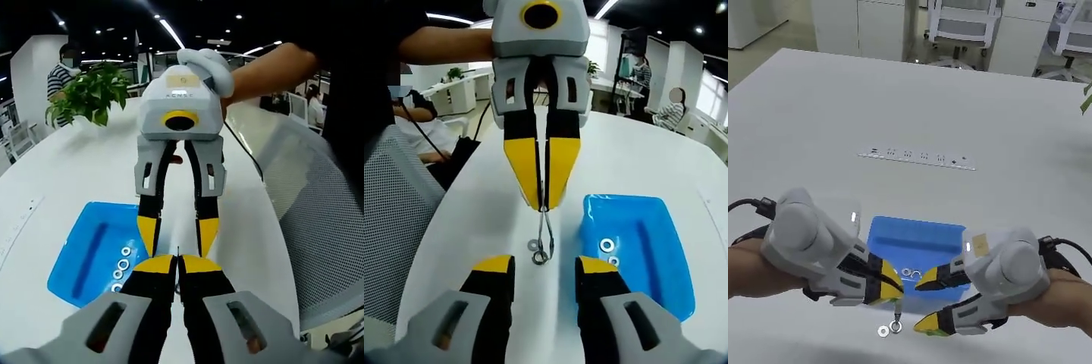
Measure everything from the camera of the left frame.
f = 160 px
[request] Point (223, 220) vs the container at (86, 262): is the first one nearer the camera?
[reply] no
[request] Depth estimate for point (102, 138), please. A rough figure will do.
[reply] around 61 cm
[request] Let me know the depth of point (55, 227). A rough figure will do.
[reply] around 25 cm
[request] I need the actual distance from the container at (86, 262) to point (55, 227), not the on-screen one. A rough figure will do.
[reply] around 13 cm
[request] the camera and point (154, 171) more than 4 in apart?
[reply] yes
